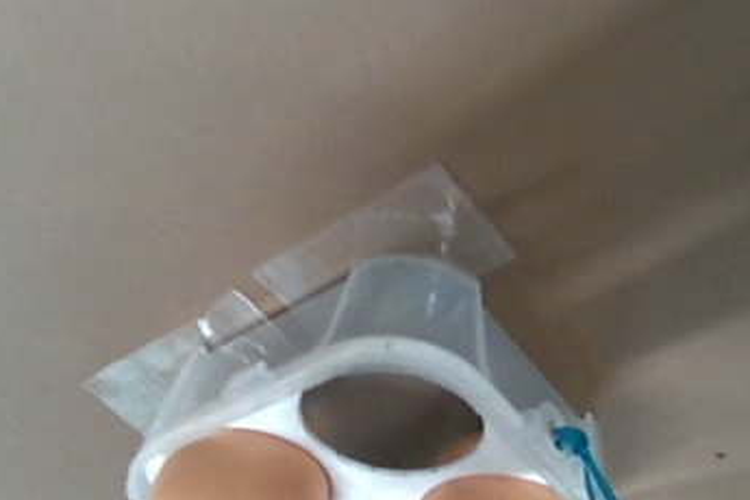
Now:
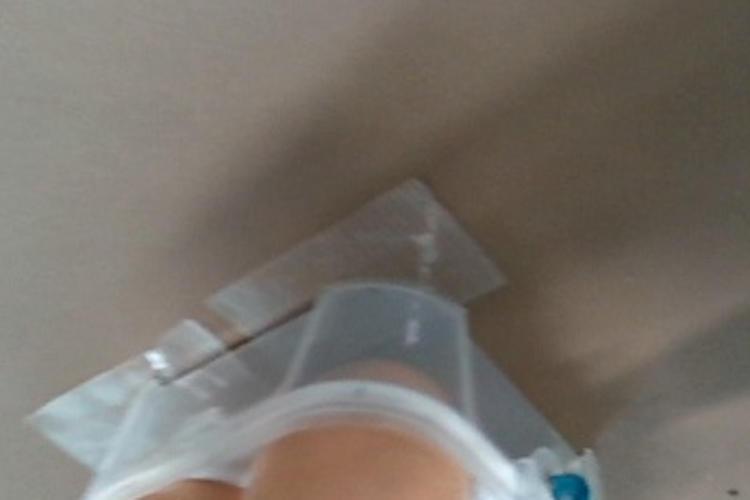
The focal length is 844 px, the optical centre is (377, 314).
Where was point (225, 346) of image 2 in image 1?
[265, 315]
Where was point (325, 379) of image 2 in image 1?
[358, 335]
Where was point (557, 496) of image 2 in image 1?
[559, 445]
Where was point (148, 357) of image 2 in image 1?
[199, 324]
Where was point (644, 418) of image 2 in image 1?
[639, 384]
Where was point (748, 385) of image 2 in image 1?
[732, 353]
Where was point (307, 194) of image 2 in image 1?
[343, 177]
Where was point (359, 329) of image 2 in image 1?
[387, 296]
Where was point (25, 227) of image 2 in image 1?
[94, 206]
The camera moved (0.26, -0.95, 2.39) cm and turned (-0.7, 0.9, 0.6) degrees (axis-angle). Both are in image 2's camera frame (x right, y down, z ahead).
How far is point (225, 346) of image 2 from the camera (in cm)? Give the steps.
In image 1: (265, 315)
Lens distortion: small
With the camera's turn undone = (265, 315) rotated by (0.7, -0.9, -0.6) degrees = (251, 306)
Parallax in y = 306 - 346 = -40 px
Pixels from centre = 306 - 314 = -8 px
Depth = (focal length · move down - pixels from centre · move ahead) / parallax = (844 · (-0.95) - (-8) · 2.39) / (-40) = (-801.8 - (-19.12)) / (-40) = -782.68 / (-40) = 19.6 cm
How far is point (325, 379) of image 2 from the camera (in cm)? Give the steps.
In image 1: (358, 335)
Lens distortion: small
With the camera's turn undone = (358, 335) rotated by (0.7, -0.9, -0.6) degrees = (345, 325)
Parallax in y = 325 - 379 = -54 px
Pixels from centre = 325 - 314 = 11 px
Depth = (focal length · move down - pixels from centre · move ahead) / parallax = (844 · (-0.95) - 11 · 2.39) / (-54) = (-801.8 - 26.29) / (-54) = -828.09 / (-54) = 15.3 cm
